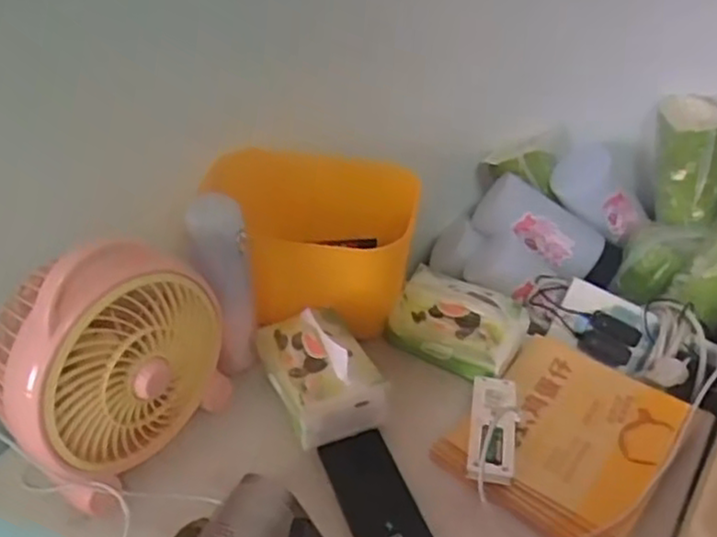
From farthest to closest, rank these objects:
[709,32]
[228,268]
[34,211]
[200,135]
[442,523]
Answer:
1. [34,211]
2. [200,135]
3. [709,32]
4. [228,268]
5. [442,523]

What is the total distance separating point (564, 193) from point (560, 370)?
0.277m

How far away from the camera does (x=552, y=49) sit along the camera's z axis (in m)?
0.781

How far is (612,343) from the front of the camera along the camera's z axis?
83.3 centimetres

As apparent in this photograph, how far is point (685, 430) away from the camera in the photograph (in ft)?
2.400

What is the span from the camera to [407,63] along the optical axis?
842 mm

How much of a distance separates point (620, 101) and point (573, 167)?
0.114 m

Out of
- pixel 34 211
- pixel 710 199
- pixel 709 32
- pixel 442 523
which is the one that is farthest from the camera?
pixel 34 211

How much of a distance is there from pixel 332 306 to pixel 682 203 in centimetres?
48.1

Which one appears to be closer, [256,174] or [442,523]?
[442,523]

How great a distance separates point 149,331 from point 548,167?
1.942 ft

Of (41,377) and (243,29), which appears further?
(243,29)

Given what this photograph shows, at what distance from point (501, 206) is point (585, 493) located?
1.332 ft

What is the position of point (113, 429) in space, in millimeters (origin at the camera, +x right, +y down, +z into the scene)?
(-218, 144, 640)

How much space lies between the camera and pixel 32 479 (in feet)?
2.269

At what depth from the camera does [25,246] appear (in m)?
1.327

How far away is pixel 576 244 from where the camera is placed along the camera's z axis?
0.950m

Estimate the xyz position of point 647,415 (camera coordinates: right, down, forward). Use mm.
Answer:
(302, 153, 751)

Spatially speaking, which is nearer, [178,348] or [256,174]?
[178,348]

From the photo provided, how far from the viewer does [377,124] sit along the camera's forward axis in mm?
1007

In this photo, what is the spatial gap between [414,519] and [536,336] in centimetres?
27.9

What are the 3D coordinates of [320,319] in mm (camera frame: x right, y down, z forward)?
(-41, 55, 775)

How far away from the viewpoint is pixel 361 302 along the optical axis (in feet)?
2.695
